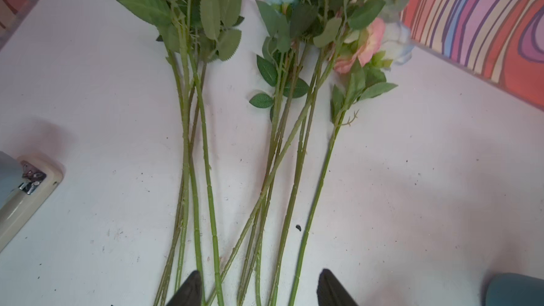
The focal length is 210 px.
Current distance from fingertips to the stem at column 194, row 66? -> 9.0 in
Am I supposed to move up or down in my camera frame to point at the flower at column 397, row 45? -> Up
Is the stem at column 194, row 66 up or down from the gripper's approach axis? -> Up
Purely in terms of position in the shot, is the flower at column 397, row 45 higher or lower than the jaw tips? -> Higher
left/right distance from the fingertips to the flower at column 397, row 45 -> Right: 7.8 in
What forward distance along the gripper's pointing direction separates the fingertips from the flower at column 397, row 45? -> 10.5 in
